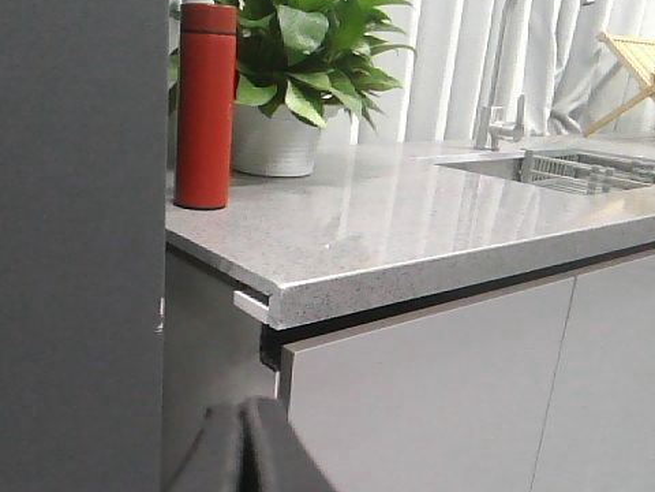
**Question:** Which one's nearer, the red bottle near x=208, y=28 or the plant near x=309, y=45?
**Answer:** The red bottle.

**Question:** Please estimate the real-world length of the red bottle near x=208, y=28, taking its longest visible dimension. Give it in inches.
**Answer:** Around 9.3 inches.

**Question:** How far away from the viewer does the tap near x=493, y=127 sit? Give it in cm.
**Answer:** Around 156.8 centimetres.

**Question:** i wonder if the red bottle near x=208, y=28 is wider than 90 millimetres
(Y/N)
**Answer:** N.

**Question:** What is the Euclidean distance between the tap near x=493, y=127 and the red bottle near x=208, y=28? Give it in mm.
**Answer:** Around 1029 millimetres.

